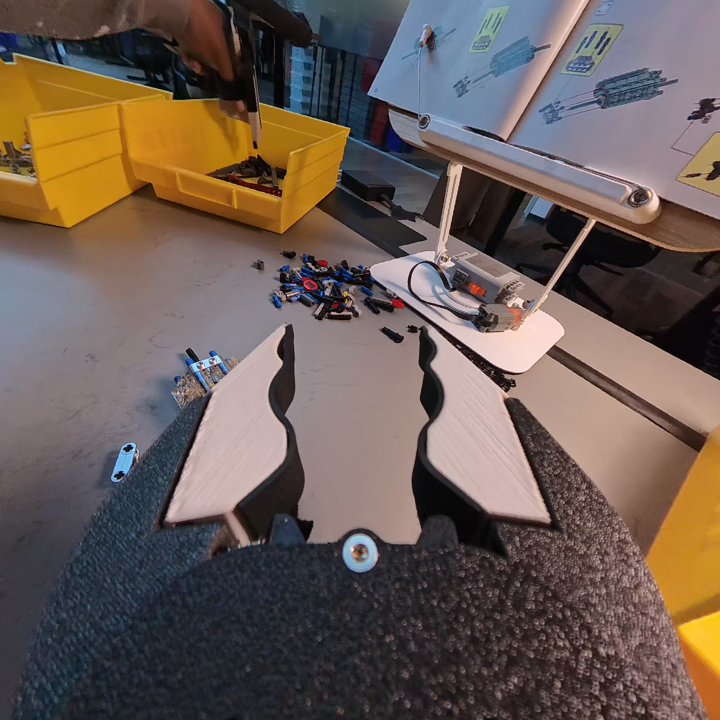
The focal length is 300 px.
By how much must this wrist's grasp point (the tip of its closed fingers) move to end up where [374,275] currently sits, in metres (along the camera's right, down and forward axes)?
(0.019, -0.093, 0.230)

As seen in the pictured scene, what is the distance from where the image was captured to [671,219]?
0.684 feet

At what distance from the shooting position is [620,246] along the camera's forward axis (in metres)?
1.560

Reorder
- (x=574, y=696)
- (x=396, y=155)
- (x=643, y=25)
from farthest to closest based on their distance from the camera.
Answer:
(x=396, y=155) → (x=643, y=25) → (x=574, y=696)

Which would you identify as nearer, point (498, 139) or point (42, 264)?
point (498, 139)

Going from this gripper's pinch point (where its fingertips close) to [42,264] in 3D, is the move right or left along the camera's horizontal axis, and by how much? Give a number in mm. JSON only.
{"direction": "left", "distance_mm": 296}

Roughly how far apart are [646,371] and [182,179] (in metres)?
0.611

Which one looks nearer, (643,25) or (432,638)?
(432,638)

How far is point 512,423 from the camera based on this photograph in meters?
0.083

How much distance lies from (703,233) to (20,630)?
0.424m

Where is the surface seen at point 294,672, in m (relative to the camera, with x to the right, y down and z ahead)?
(-0.009, 0.041, 0.040)

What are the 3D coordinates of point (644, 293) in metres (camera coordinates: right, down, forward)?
(2.264, -0.529, 2.401)

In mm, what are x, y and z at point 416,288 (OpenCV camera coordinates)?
(71, -89, 380)

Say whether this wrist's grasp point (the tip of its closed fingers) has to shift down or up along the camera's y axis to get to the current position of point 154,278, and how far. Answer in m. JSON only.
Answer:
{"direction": "up", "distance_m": 0.067}

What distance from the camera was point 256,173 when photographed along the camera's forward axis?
563 millimetres

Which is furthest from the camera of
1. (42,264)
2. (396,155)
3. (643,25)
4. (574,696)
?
(396,155)

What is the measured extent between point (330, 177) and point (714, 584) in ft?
2.045

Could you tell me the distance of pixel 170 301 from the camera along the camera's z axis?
0.281m

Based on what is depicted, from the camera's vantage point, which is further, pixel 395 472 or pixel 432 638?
pixel 395 472

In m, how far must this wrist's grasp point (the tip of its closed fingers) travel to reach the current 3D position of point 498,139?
0.232

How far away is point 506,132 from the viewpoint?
246 millimetres

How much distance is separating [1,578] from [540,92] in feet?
1.437

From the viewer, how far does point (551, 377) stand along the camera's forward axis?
31.3 centimetres

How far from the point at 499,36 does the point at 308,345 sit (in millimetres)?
298

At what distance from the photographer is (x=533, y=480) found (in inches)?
2.68

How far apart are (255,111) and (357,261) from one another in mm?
300

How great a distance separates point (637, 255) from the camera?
1506 millimetres
